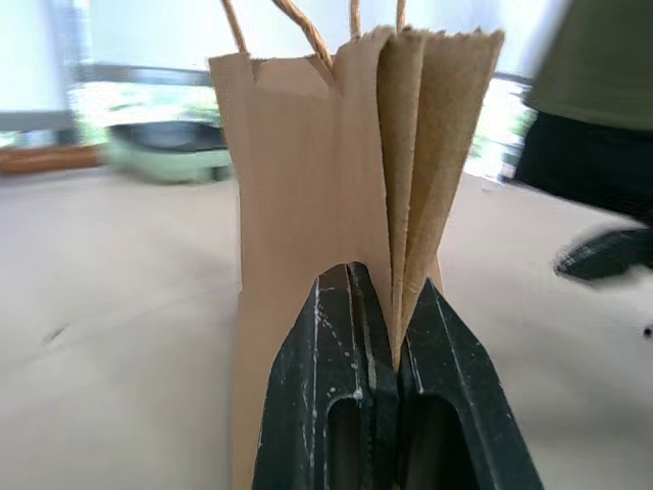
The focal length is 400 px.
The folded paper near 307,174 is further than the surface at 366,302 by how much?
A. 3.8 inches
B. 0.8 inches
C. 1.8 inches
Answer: C
